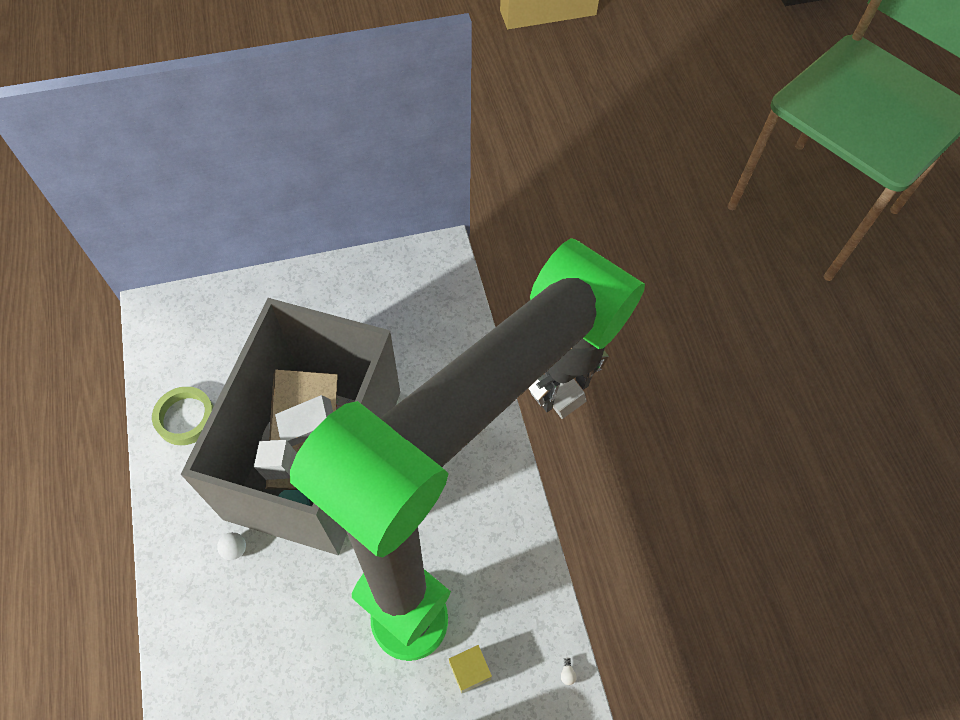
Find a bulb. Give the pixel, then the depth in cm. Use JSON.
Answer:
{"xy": [568, 672], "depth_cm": 118.3}

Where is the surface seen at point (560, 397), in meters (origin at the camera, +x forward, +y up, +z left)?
(1.137, -0.053, -0.114)

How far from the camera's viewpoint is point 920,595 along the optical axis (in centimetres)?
207.2

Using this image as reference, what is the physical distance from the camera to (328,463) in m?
0.63

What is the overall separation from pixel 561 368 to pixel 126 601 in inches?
60.81

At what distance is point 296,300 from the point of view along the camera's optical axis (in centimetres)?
149.8

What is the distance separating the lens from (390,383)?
131.7 cm

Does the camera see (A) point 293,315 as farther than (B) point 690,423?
No

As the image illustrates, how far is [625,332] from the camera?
242.0cm

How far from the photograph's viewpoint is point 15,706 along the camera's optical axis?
75.39 inches

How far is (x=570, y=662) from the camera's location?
3.934 ft

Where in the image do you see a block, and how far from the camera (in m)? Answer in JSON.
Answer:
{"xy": [302, 419], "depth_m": 1.178}

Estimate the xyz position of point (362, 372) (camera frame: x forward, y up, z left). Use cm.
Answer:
(136.2, -2.1, 19.9)

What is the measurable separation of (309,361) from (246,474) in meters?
0.22

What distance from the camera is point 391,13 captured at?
305.0cm

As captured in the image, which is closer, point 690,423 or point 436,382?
point 436,382

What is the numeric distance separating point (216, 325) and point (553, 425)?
108.9cm

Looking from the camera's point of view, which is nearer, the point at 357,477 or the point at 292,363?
the point at 357,477

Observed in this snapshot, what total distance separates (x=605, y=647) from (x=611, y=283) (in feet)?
4.57
